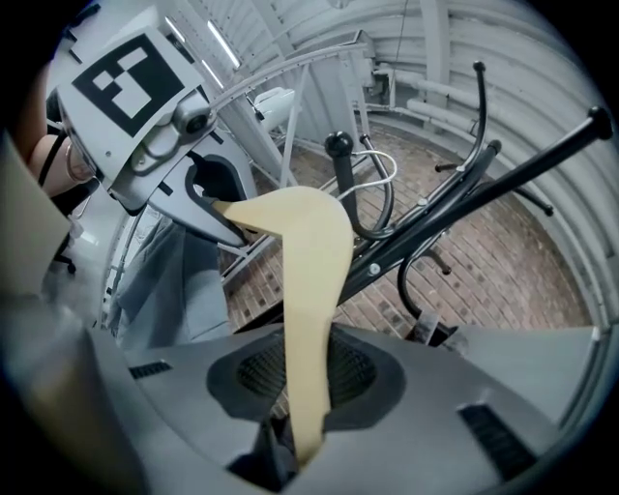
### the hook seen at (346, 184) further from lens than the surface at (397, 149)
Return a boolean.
false

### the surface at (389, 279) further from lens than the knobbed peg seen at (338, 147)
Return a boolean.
true

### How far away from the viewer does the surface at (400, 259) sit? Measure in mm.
approximately 144 mm

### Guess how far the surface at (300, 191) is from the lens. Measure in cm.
approximately 12.1 cm

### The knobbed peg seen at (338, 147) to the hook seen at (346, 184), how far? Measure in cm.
approximately 3.1 cm

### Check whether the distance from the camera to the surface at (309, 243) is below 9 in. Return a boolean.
true

